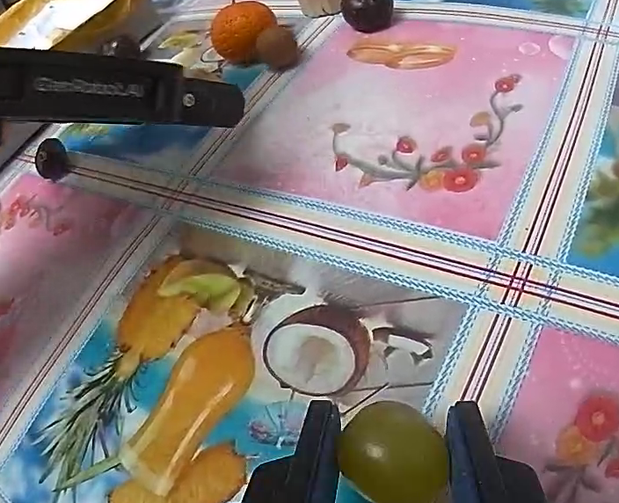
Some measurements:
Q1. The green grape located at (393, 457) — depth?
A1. about 0.107 m

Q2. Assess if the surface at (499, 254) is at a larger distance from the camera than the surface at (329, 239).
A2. nope

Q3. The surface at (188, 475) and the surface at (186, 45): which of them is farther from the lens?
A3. the surface at (186, 45)

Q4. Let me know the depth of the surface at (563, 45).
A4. about 0.212 m

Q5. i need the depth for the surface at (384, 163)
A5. about 0.197 m

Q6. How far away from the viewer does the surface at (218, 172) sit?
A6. about 0.224 m

